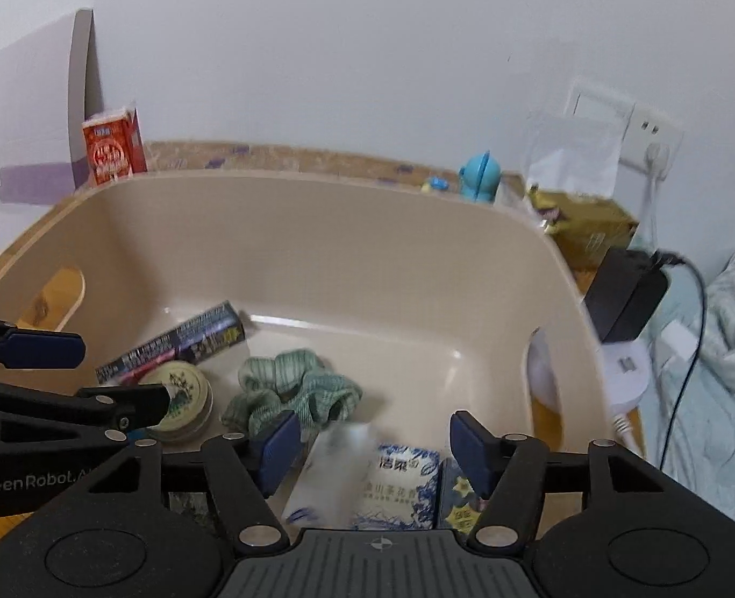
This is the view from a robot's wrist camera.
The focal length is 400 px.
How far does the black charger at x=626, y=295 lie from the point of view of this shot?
23.8 centimeters
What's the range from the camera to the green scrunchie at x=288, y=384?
23.7 centimeters
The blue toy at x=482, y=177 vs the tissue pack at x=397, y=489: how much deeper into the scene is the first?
23.6 centimeters
